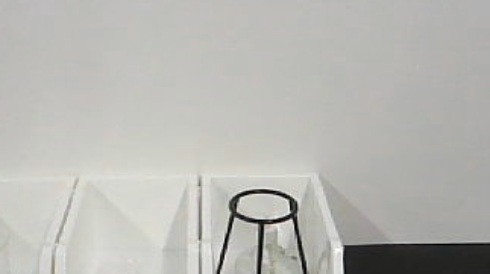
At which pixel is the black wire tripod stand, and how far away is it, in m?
(292, 215), 0.987 m
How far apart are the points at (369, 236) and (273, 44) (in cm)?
30.1
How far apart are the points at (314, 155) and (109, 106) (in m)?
0.271
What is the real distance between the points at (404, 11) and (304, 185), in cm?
25.0
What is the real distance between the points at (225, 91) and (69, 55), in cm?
19.7
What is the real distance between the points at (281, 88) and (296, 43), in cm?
6.0
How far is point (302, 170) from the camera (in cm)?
97.9
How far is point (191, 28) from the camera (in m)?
0.901
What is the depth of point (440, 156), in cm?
98.1
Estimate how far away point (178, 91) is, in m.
0.935
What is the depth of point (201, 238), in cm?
83.6
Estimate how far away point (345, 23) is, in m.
0.903
